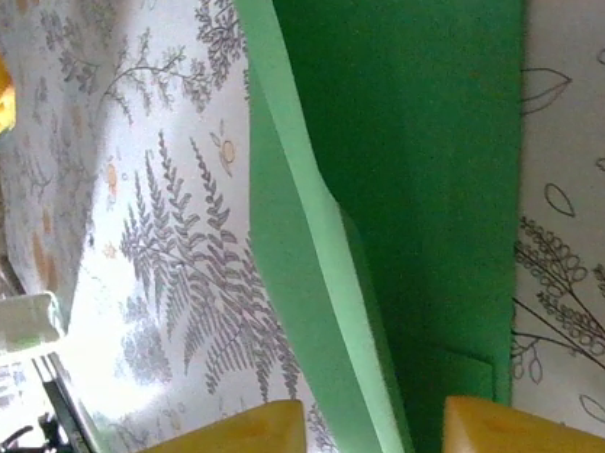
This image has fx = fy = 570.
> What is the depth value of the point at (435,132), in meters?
Around 0.112 m.
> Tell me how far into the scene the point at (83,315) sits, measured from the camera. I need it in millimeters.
Roughly 385 mm.
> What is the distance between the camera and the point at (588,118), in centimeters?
It's 8.7 cm away.
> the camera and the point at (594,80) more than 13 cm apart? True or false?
False.
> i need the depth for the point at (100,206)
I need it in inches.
12.4 in from the camera.
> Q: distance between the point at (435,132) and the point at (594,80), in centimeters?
They're about 3.4 cm apart.
